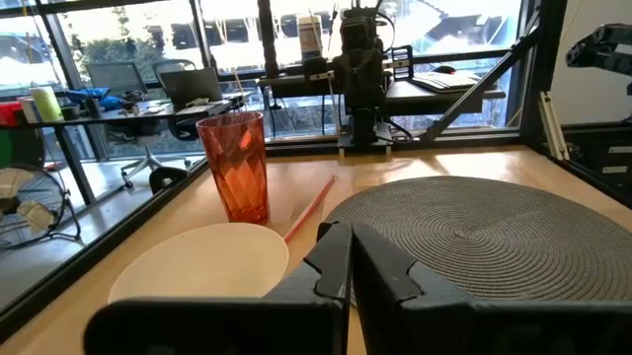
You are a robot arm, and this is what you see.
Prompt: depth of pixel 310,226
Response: 46.9 centimeters

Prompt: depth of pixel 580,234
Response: 38.0 centimeters

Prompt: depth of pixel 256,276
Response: 36.3 centimeters

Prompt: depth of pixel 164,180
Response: 67.0 centimeters

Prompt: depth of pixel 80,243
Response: 230.8 centimeters

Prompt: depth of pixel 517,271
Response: 33.1 centimeters

